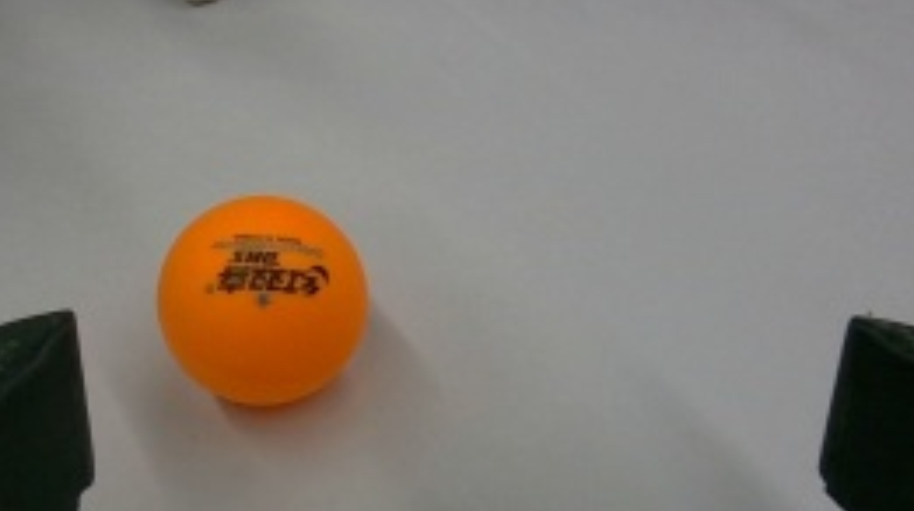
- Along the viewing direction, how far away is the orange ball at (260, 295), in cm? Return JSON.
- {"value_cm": 12.7}
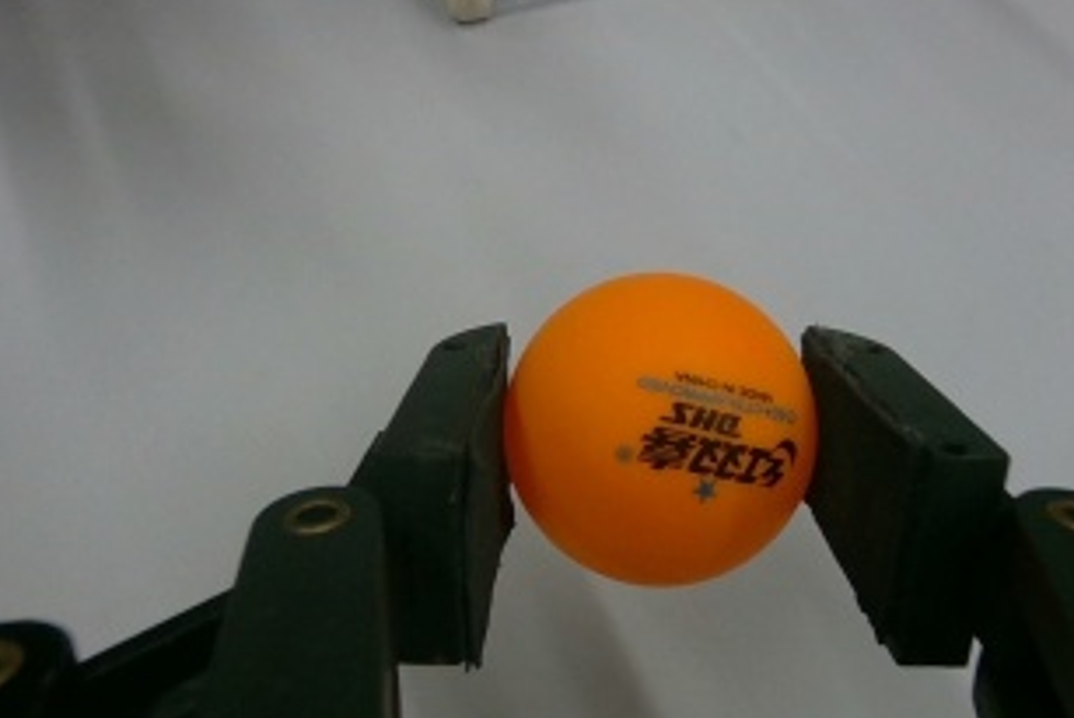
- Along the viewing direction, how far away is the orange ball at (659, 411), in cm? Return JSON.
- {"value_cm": 6.7}
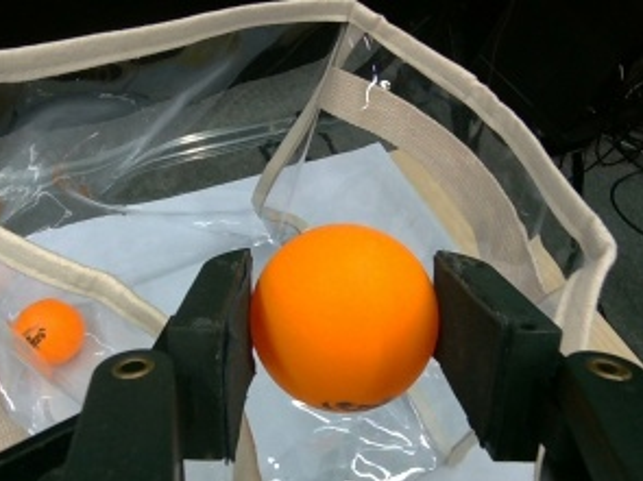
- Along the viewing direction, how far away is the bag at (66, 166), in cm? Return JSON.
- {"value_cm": 21.8}
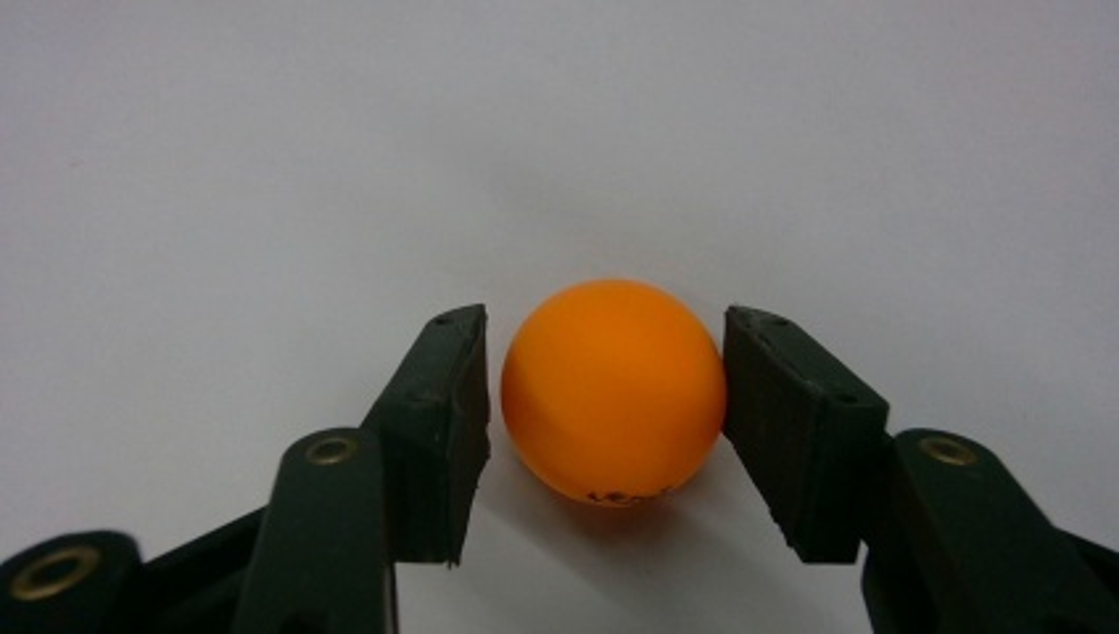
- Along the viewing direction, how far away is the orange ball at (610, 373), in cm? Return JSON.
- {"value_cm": 8.4}
